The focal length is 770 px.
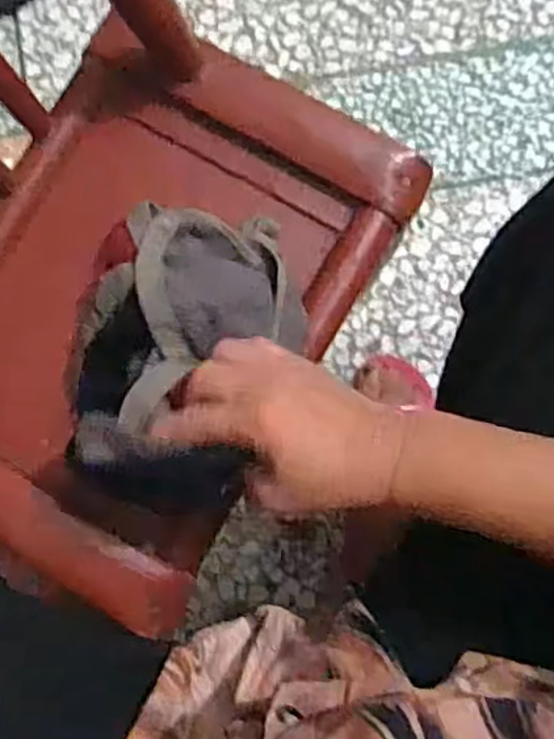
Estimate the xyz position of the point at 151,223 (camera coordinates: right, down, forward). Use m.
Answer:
(-0.087, -0.101, 0.520)

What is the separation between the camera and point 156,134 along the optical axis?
0.547m

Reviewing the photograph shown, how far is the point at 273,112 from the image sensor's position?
0.541 m

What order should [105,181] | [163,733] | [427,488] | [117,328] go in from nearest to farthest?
[427,488], [163,733], [117,328], [105,181]

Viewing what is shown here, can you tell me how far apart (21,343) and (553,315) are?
35.7 cm

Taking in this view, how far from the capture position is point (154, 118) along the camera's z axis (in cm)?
54.5

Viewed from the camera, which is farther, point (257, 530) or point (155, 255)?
point (257, 530)

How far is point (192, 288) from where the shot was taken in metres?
0.476

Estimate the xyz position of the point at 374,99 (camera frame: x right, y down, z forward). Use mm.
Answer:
(108, -307, 886)

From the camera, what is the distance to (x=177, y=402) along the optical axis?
447mm

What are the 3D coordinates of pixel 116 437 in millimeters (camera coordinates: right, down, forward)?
(-94, 39, 437)

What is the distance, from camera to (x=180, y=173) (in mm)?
554

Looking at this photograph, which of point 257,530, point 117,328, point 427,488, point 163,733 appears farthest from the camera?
point 257,530

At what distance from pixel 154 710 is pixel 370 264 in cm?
32.0

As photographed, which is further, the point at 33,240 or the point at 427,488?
the point at 33,240

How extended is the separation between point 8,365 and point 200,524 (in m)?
0.184

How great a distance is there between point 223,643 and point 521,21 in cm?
76.9

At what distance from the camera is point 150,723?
440 mm

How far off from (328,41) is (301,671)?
70.8cm

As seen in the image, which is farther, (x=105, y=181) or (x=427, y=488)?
(x=105, y=181)

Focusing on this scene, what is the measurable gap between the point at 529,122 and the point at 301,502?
648mm

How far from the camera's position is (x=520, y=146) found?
2.908 feet

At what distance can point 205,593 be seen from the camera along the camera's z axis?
0.812 metres
